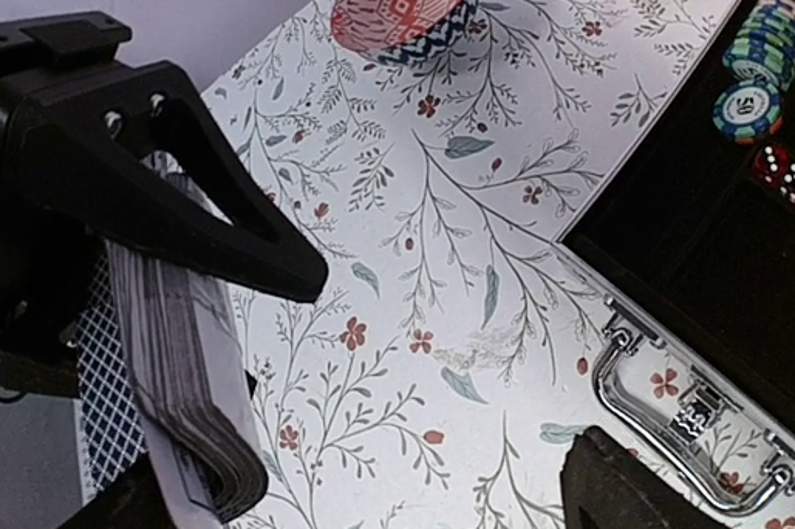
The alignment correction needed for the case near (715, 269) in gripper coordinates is 15.4 centimeters to the right and 3.2 centimeters down.
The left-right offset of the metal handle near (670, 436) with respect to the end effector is 12.8 centimeters to the right.
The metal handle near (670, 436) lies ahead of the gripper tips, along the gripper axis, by 6.4 centimeters.
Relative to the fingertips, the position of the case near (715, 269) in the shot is higher.
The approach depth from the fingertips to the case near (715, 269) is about 10.8 centimeters.
